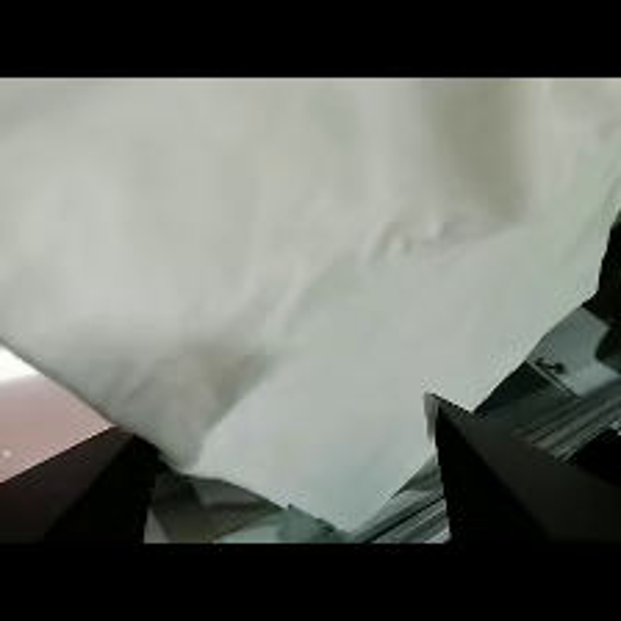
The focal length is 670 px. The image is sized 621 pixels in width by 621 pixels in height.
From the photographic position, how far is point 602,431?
0.615 meters

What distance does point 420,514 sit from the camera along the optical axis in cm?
39.9
